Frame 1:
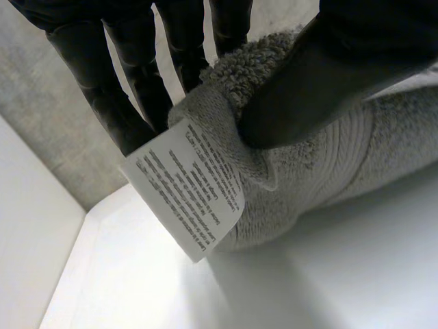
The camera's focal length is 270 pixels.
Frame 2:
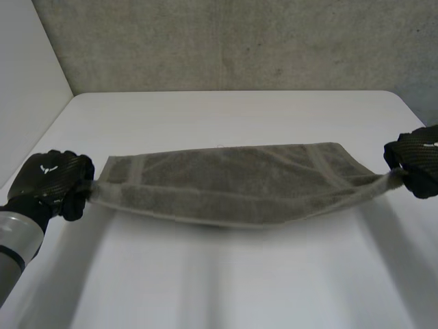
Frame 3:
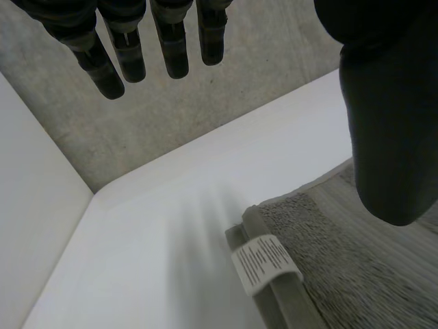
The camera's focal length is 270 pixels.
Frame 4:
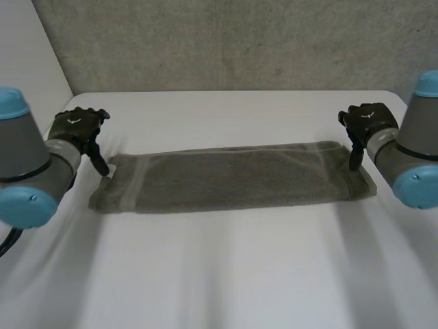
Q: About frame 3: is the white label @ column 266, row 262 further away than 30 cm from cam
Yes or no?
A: No.
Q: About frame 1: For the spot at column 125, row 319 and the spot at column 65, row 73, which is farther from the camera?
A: The spot at column 65, row 73.
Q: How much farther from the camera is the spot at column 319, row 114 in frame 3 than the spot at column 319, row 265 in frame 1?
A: 20.7 cm.
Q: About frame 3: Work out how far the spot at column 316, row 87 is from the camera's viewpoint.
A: 56.9 cm.
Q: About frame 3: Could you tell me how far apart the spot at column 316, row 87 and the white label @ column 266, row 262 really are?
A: 49.3 cm.
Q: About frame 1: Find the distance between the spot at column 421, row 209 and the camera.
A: 22.1 cm.
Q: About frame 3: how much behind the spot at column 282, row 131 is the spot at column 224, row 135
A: 10.8 cm.
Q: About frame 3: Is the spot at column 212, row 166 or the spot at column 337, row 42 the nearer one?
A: The spot at column 212, row 166.
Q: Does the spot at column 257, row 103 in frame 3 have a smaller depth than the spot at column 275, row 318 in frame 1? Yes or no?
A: No.
